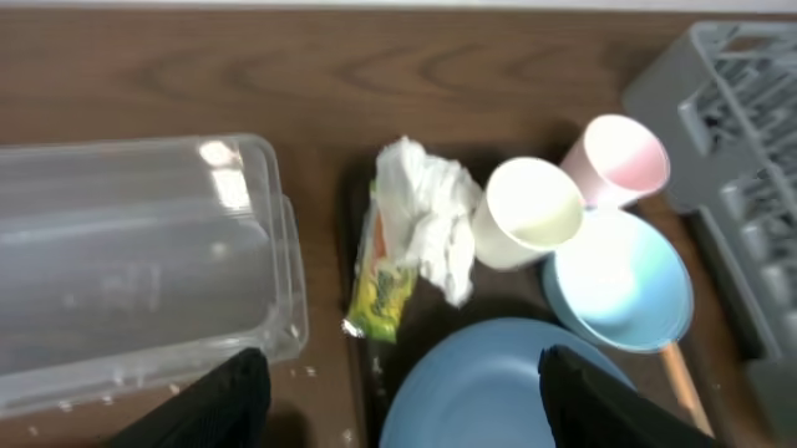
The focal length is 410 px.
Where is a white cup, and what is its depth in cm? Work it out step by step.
Position in the image: (529, 212)
Edge pixels: (506, 269), (551, 163)
Size in pixels = √((551 - 506)² + (269 - 163)²) = 115 px
Actual size ≈ 9.6 cm
Distance from the camera = focal length × actual size / size in pixels = 410 × 9.6 / 115 = 34.2 cm
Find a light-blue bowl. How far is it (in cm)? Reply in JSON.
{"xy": [615, 275], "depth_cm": 37.5}
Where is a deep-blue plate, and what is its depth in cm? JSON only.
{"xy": [468, 400], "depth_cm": 31.3}
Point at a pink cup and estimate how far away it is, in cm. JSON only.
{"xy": [615, 163], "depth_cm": 36.9}
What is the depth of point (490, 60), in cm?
47.7
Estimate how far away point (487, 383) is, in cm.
31.8
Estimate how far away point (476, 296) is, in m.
0.354
